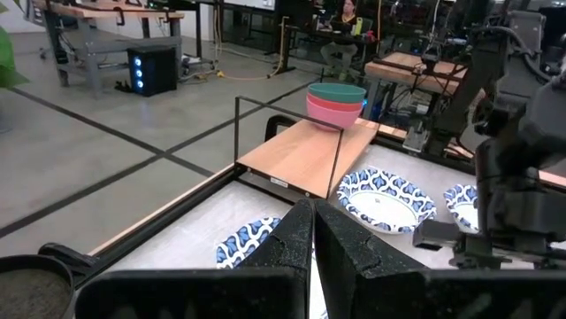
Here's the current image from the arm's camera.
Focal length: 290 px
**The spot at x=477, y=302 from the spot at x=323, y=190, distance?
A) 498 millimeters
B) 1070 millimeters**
A) 498 millimeters

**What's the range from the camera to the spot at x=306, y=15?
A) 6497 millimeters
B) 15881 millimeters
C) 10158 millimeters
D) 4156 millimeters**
D) 4156 millimeters

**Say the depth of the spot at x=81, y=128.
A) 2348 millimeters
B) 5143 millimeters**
A) 2348 millimeters

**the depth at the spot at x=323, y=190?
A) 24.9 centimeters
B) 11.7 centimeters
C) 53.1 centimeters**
C) 53.1 centimeters

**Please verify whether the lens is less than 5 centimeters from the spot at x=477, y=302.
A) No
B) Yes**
B) Yes

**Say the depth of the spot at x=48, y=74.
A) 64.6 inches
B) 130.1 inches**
B) 130.1 inches

